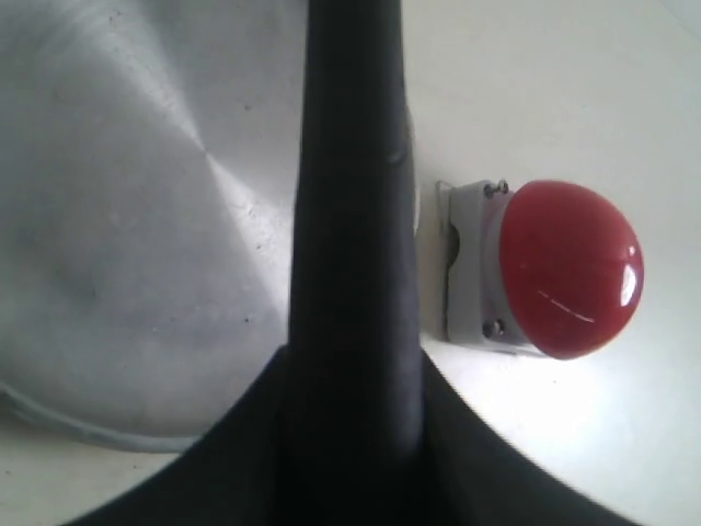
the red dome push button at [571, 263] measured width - 7.2 cm
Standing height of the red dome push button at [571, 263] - 7.4 cm
